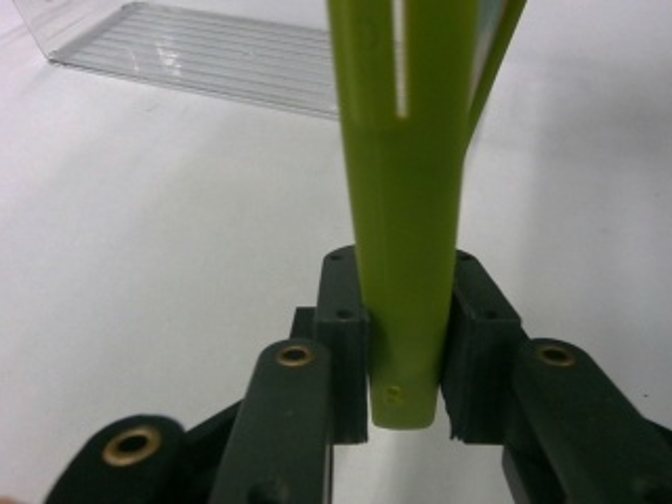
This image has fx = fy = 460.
The scene depth at pixel (622, 332) is 7 inches.
The distance from the camera to pixel (22, 410) is 6 inches.
Between pixel (87, 232) and pixel (439, 208), the object deeper in the scene is pixel (87, 232).
Looking at pixel (591, 267) and pixel (322, 49), the camera sits closer to pixel (591, 267).
